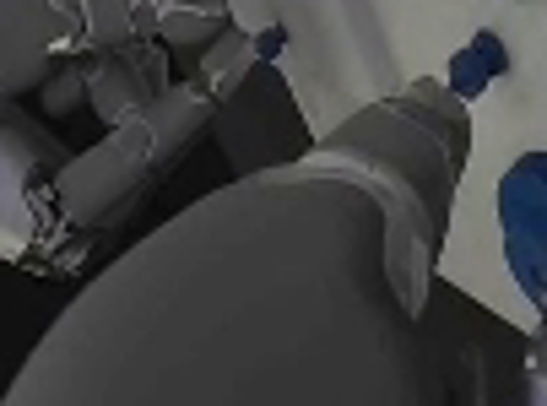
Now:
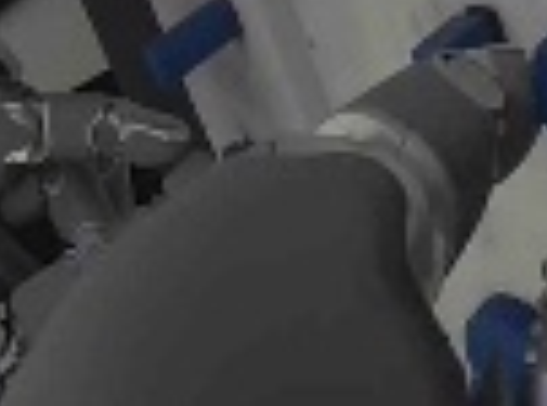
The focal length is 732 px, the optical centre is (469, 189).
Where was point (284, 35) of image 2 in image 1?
out of view
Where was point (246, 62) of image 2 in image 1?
out of view
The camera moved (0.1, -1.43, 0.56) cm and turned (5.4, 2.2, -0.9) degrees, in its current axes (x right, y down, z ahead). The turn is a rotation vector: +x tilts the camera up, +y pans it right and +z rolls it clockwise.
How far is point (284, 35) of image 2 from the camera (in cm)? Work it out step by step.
Match in image 1: out of view, so can't triangulate
Depth ≈ 25.9 cm
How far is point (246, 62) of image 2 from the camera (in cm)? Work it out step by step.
Match in image 1: out of view, so can't triangulate
Depth ≈ 28.7 cm
